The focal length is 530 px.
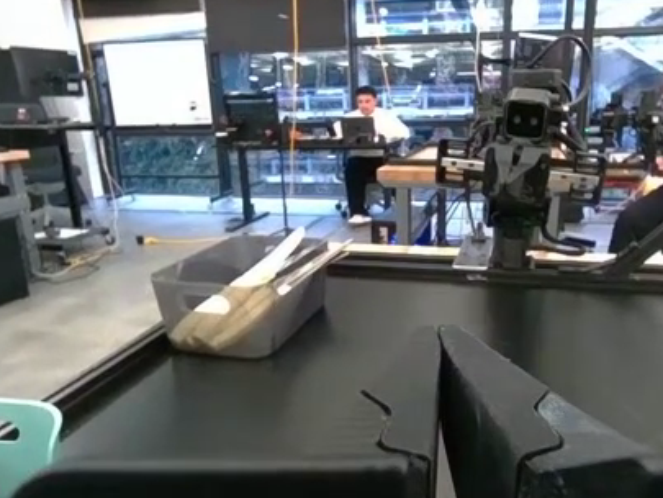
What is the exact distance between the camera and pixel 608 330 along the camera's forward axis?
0.561m

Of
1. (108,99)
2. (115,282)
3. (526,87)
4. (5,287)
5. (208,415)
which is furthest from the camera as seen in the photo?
(108,99)

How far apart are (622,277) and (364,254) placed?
38.5 cm

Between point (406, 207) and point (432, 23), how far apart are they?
275.8 centimetres

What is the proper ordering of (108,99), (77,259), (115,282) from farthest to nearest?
(108,99) > (77,259) > (115,282)

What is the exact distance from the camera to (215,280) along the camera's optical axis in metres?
0.691

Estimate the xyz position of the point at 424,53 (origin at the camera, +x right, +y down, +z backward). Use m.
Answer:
(0.769, -1.598, -4.293)

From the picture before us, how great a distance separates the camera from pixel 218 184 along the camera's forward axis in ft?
16.156

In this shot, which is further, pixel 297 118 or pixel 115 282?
pixel 297 118

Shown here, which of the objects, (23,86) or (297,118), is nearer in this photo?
(23,86)

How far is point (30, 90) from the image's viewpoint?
12.403 feet

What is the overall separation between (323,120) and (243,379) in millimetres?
3708

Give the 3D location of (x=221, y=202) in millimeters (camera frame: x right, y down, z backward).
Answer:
(-974, -420, -4931)

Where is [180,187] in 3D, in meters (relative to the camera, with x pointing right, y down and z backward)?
(-1.359, -0.560, -5.020)

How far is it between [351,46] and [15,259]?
2899 millimetres

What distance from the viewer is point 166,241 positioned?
4283 mm

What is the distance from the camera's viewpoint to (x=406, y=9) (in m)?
4.277

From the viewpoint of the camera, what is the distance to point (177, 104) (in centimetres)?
482.0

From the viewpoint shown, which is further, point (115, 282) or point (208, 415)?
point (115, 282)

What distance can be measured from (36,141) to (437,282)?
3.794 meters

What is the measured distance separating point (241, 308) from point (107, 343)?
229.8 cm

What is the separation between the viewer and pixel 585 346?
530mm

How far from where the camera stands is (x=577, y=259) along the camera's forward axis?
75.8 centimetres
